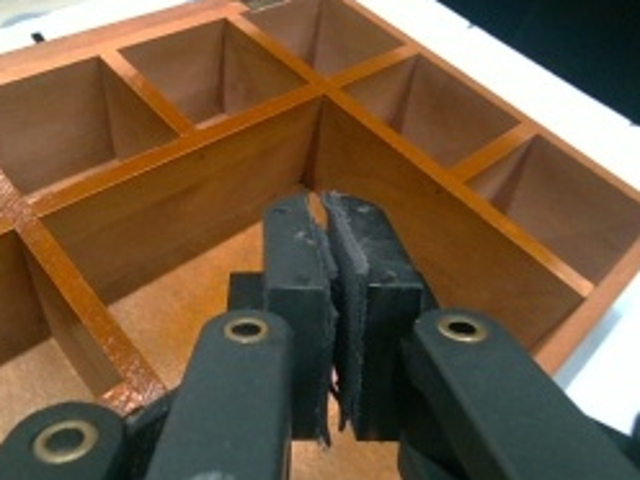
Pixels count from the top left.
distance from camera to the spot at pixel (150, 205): 7.4 in
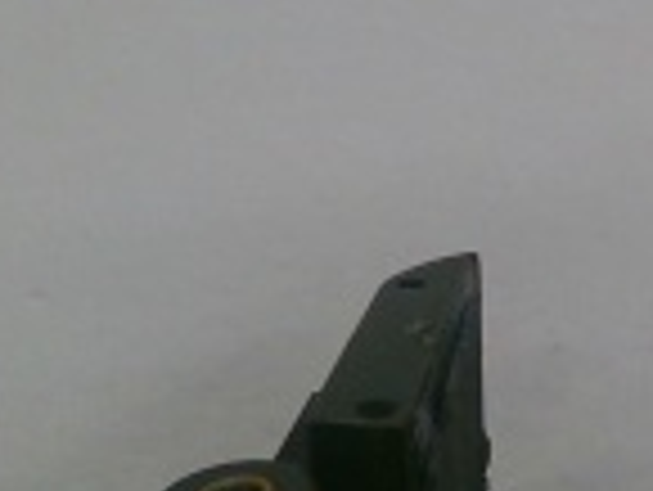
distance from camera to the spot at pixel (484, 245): 6.0 in
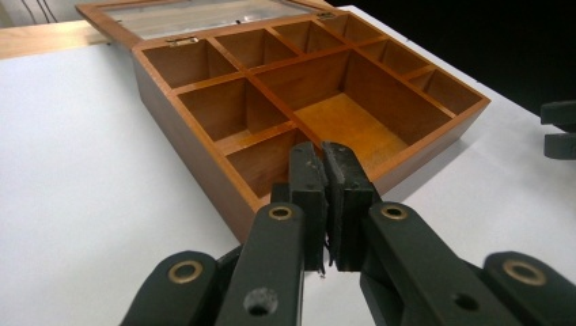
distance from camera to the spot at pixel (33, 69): 10.7 in
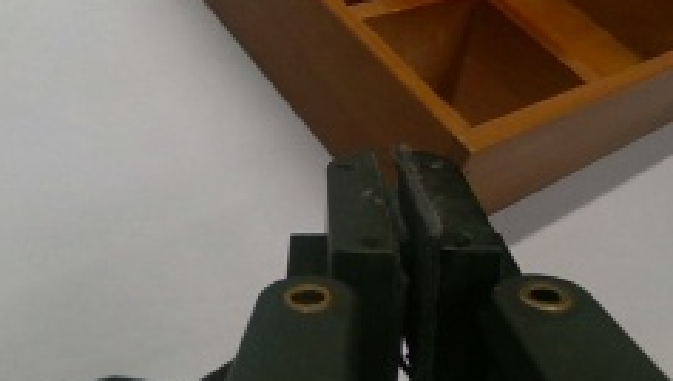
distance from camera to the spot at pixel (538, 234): 8.9 in
